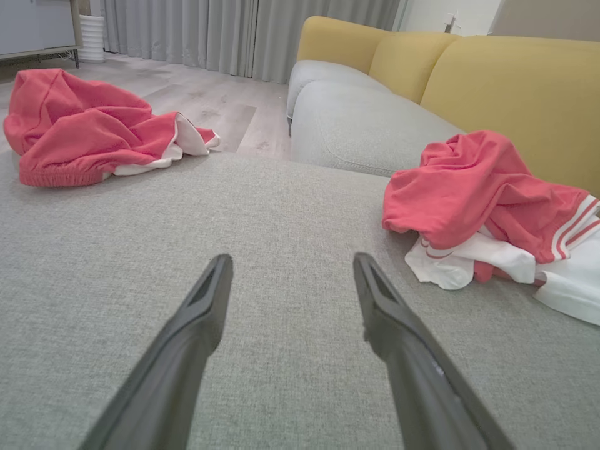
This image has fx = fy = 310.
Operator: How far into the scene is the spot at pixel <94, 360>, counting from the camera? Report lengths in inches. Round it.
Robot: ~6 in
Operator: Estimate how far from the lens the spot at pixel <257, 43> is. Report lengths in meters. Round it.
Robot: ~3.24 m
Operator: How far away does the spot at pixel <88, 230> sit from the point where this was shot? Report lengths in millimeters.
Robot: ~224 mm
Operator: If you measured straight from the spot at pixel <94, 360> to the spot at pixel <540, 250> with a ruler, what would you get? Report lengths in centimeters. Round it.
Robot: ~32 cm
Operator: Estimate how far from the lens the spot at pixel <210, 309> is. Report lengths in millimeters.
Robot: ~79 mm
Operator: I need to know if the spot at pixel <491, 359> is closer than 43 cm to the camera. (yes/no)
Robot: Yes
